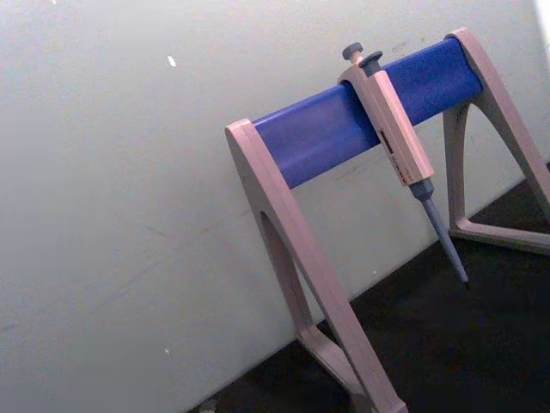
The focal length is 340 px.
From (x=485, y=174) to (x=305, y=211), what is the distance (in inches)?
13.39

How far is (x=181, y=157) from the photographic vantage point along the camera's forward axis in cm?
41.8

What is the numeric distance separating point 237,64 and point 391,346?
0.385 meters

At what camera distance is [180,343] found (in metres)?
0.439

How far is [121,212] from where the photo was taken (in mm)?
399

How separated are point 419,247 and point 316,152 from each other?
33.4cm

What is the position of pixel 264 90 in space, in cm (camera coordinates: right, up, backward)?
(-1.6, 14.6, -44.9)

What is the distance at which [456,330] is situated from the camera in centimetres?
36.1

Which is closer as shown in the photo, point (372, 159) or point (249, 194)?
point (249, 194)

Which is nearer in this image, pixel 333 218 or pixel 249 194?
pixel 249 194

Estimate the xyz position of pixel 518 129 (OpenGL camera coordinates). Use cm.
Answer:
(25.1, 7.4, -34.7)

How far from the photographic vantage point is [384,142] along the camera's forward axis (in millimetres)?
304

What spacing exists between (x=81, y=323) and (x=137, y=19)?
36.0 cm

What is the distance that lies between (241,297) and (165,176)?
7.50 inches

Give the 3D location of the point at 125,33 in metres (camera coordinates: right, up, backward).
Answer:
(-0.171, 0.191, -0.381)

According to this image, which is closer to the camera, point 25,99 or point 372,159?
point 25,99

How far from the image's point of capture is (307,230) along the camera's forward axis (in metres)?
0.294

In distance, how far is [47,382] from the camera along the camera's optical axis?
15.33 inches

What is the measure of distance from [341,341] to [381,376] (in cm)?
4.3

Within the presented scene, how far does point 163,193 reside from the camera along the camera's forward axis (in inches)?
16.30

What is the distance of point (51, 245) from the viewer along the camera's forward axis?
0.375m
